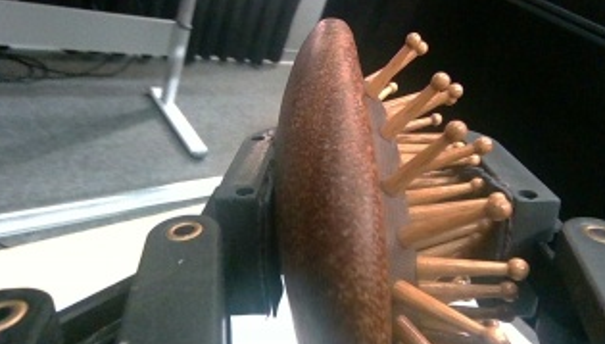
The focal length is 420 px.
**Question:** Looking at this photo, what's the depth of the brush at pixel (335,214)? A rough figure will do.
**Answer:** 0.07 metres

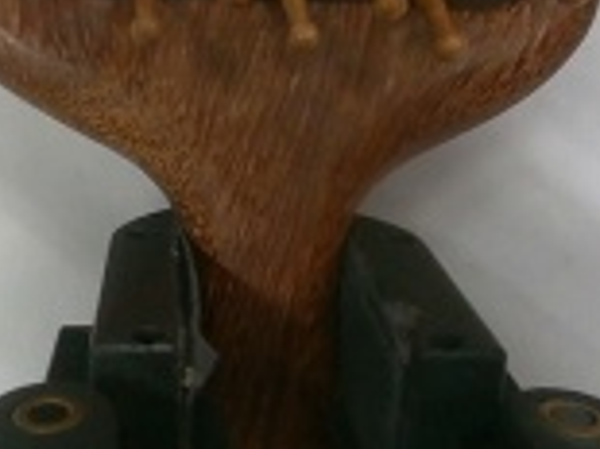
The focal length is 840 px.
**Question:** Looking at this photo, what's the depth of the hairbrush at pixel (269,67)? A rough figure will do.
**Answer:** 0.08 metres

